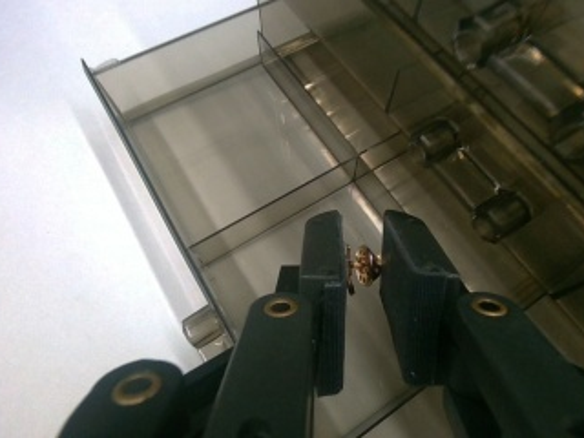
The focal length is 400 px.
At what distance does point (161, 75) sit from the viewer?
15.9cm

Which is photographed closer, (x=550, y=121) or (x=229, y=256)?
(x=550, y=121)

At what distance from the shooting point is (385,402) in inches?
4.78

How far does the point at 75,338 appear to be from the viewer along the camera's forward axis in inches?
5.26

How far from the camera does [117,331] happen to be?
13.5cm

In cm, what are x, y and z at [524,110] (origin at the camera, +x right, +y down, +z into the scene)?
(4.8, -2.3, 7.9)

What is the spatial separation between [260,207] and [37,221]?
82mm

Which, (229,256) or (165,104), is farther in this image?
(165,104)

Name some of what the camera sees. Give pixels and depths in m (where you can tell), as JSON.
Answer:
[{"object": "drawer", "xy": [208, 137], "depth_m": 0.167}, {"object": "small gold stud", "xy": [362, 265]}]

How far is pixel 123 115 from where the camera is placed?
167 millimetres

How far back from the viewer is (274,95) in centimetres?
17.5

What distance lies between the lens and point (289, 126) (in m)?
0.168

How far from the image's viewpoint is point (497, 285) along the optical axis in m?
0.133

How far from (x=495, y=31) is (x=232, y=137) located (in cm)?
11.4

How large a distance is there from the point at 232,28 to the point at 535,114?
12.7cm

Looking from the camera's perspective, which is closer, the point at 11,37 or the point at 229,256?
the point at 229,256

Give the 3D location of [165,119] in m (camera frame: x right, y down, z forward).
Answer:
(-0.053, -0.042, 0.171)

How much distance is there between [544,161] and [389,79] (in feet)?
0.172
